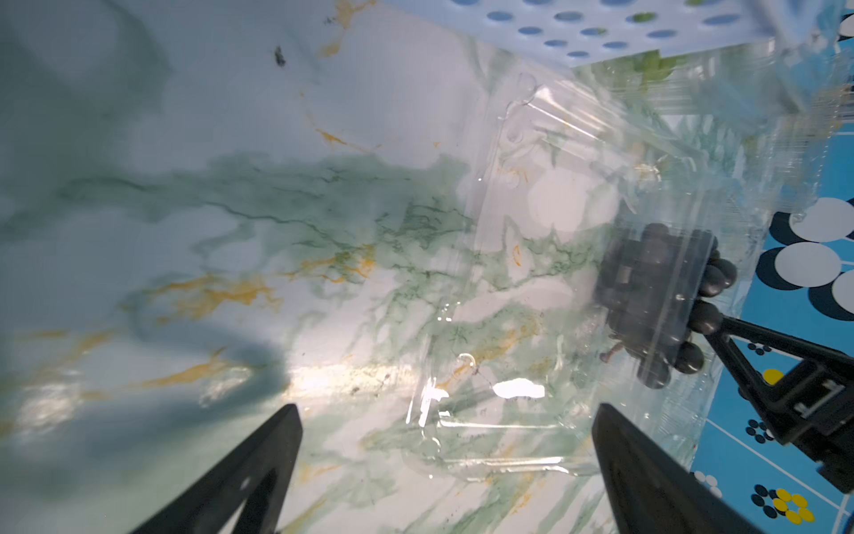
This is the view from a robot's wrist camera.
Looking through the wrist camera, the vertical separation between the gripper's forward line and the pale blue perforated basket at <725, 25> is ten centimetres up.
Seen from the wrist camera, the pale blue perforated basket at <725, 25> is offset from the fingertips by eight centimetres right.
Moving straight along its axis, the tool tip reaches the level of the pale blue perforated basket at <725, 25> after four centimetres.
